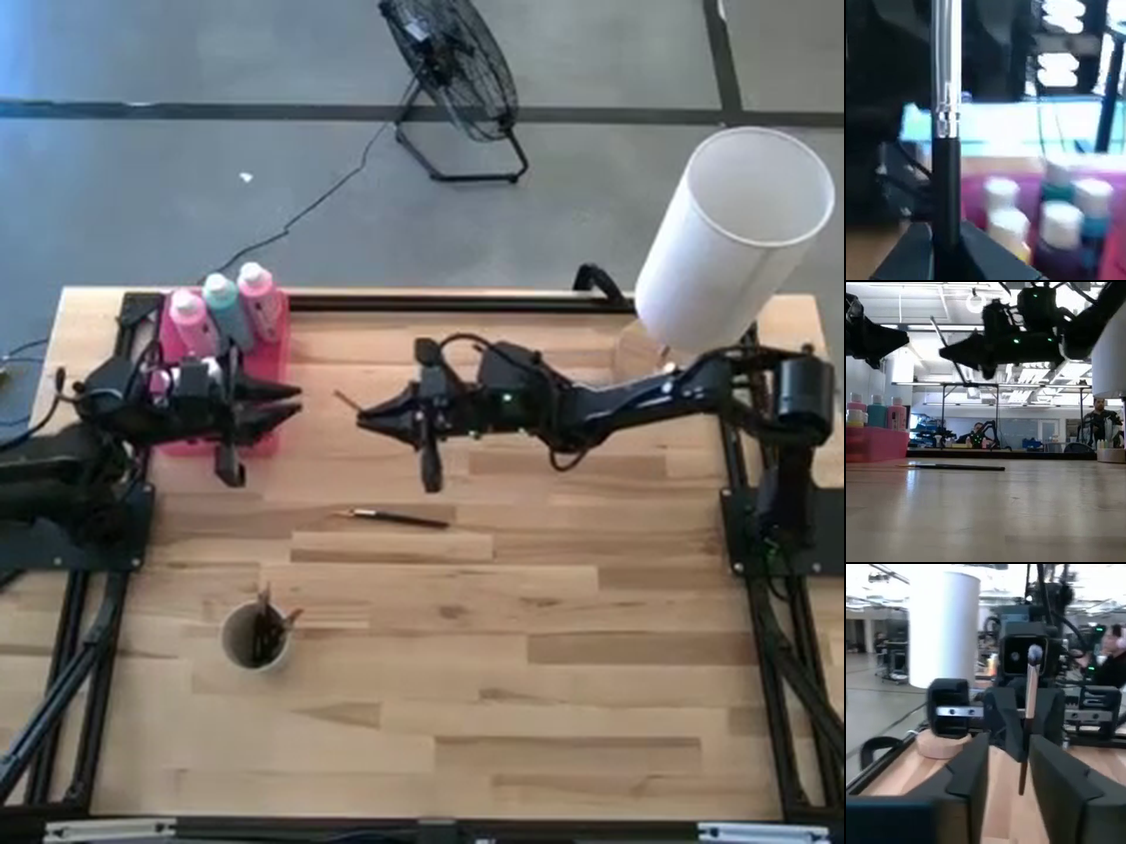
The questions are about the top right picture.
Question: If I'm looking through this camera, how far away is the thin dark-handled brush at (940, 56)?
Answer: Around 0.085 m.

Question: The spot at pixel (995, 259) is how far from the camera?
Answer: Around 0.082 m.

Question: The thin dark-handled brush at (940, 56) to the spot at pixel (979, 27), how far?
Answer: Around 0.124 m.

